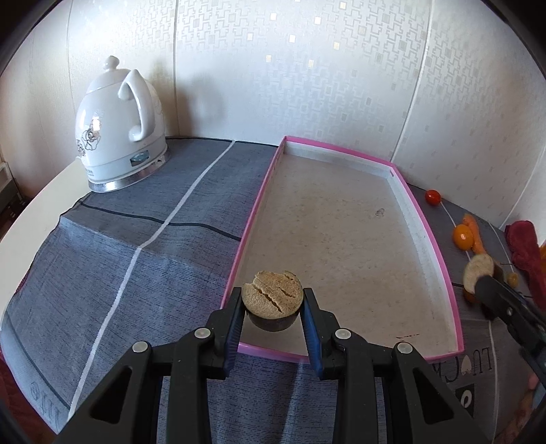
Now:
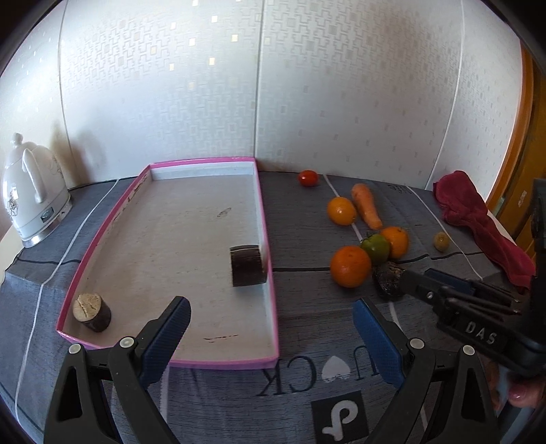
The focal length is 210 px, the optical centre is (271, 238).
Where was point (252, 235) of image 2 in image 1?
[411, 242]
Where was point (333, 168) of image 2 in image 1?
[446, 193]
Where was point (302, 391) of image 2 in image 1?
[452, 381]
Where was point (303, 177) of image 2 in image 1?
[429, 195]
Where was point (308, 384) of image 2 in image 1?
[455, 375]
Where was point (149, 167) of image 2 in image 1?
[285, 139]
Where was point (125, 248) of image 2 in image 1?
[283, 224]
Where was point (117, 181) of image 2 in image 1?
[233, 142]
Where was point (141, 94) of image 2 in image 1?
[293, 60]
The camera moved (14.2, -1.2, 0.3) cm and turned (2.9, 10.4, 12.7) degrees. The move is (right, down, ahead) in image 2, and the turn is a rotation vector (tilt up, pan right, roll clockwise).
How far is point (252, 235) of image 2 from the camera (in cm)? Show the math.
Match in image 1: (411, 242)
Lens distortion: too large to triangulate
Depth ≈ 23.2 cm
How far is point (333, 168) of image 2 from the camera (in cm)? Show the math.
Match in image 1: (446, 193)
Lens distortion: too large to triangulate
Depth ≈ 35.2 cm
